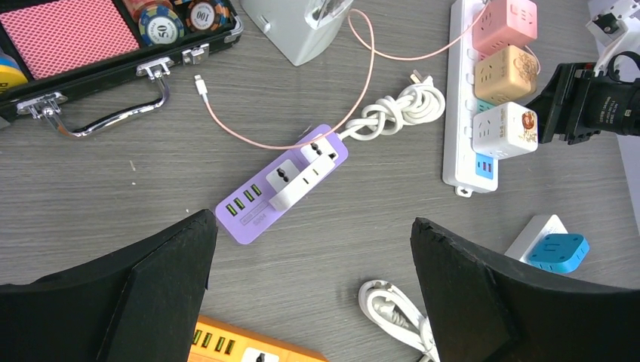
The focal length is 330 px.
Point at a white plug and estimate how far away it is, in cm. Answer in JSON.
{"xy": [312, 175], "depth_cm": 29.0}
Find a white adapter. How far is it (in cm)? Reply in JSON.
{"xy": [505, 124], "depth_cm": 40.5}
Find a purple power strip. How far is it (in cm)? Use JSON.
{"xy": [245, 211], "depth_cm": 32.0}
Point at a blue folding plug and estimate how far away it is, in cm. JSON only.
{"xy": [558, 253], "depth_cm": 42.7}
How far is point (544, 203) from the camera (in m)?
0.536
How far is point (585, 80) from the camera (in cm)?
38.4
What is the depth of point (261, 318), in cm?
33.8
